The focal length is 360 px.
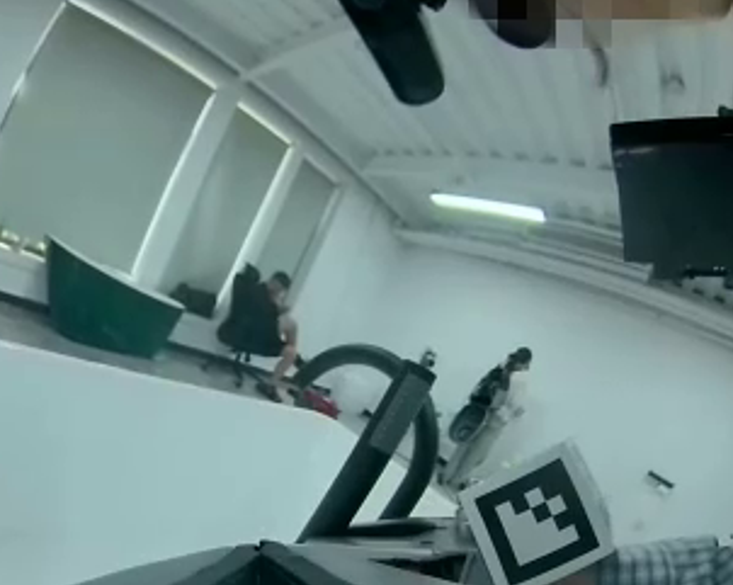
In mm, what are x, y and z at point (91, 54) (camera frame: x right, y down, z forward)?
(-2233, -2301, 2458)

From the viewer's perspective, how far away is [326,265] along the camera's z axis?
15.613ft

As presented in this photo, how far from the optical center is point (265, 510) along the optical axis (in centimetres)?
111.7

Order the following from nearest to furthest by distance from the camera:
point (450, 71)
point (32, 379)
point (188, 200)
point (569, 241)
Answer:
point (32, 379) < point (450, 71) < point (188, 200) < point (569, 241)

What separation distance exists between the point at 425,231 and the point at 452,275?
683mm

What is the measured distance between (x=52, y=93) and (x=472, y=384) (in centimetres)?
533.1

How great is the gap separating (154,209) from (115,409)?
3.114 m

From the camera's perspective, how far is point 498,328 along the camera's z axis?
14.944 feet

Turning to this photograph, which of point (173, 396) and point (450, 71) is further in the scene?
point (450, 71)

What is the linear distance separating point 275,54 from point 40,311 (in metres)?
3.184

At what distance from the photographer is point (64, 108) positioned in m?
2.396

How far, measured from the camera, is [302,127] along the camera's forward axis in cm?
417.8

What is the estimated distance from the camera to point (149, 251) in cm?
319.9

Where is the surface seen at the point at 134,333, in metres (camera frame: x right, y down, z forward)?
(-1.883, 0.295, 2.579)

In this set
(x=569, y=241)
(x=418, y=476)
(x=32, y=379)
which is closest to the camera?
(x=418, y=476)

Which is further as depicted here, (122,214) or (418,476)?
(122,214)

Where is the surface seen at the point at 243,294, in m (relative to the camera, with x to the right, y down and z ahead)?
(-1.212, 0.002, 3.546)

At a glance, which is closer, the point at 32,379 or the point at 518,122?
the point at 32,379

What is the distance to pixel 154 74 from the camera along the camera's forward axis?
9.603 feet

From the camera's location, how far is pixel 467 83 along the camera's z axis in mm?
2912

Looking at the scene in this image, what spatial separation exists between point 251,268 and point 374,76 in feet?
7.274

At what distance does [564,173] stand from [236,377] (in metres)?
3.677

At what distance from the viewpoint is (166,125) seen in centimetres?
312.9
